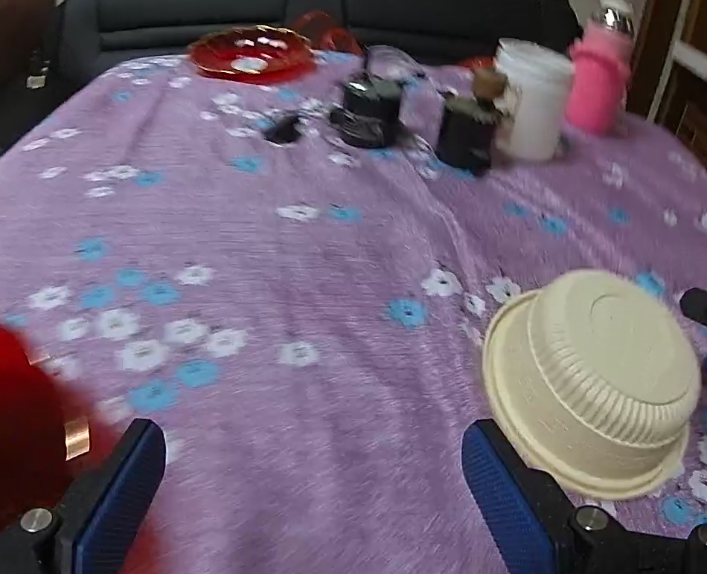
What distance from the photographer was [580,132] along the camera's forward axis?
0.518m

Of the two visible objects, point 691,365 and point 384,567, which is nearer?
point 384,567

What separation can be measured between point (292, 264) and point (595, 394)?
0.191 m

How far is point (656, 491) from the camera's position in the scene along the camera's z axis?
0.193m

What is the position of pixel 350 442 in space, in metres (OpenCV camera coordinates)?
(-0.001, 0.072, 0.204)

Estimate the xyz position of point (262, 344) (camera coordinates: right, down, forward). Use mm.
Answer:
(-48, 31, 240)

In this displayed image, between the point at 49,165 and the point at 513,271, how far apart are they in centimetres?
40.3

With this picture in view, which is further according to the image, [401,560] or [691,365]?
[691,365]

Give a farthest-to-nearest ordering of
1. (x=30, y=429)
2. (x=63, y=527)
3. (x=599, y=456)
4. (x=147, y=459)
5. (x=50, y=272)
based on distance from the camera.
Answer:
(x=50, y=272) → (x=599, y=456) → (x=30, y=429) → (x=147, y=459) → (x=63, y=527)

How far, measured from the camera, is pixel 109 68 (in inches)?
47.96

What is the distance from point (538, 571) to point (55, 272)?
30.6 cm

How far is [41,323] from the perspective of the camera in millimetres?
227

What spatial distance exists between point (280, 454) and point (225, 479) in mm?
27

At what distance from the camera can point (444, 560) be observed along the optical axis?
0.545ft

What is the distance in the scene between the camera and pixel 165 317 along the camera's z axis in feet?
0.806

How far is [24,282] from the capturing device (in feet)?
0.808

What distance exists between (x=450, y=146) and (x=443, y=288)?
17.4cm

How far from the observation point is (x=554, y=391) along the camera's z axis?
199 mm

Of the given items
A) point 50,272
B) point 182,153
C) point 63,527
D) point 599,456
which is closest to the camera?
point 63,527

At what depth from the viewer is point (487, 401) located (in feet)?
0.746

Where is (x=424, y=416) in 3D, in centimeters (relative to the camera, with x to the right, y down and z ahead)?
(3.6, 6.3, 21.9)

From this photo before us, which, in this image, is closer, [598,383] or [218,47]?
[598,383]

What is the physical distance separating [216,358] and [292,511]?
3.60 inches
